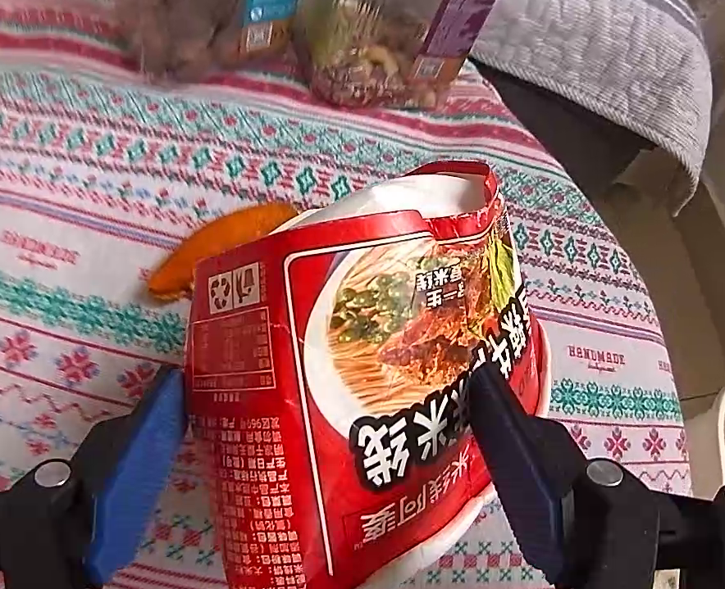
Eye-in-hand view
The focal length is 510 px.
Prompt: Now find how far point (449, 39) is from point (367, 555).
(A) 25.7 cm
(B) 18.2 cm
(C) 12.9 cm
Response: (A) 25.7 cm

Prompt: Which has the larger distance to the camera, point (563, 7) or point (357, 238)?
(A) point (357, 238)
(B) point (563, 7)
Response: (B) point (563, 7)

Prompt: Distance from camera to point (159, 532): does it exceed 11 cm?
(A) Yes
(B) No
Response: (A) Yes

